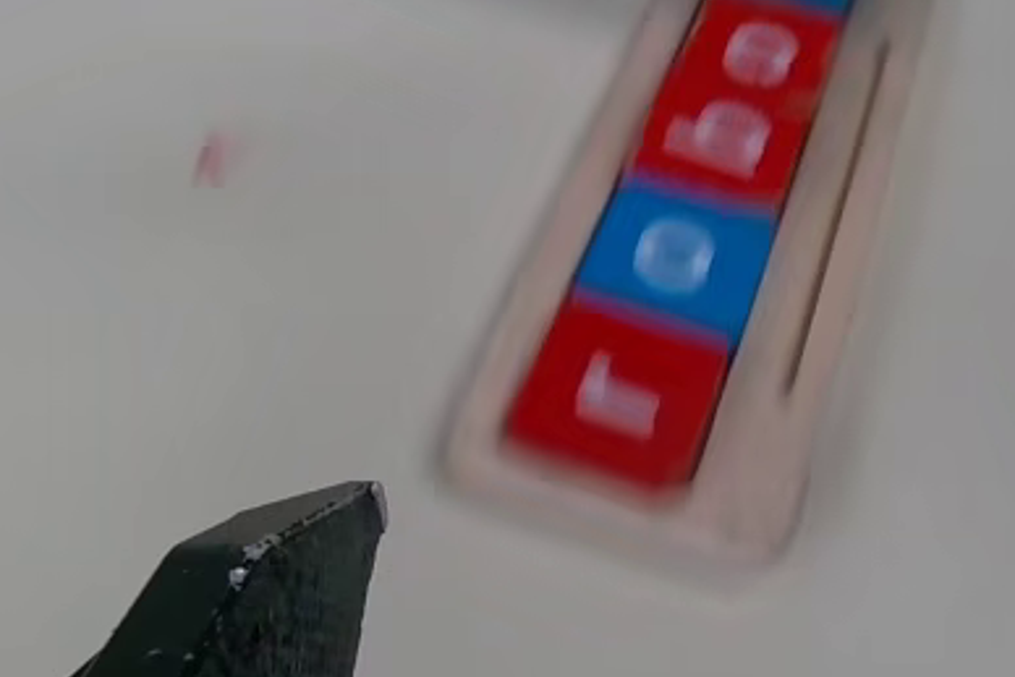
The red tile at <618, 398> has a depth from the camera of 170 millimeters.
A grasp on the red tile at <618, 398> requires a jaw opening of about 30 millimeters.
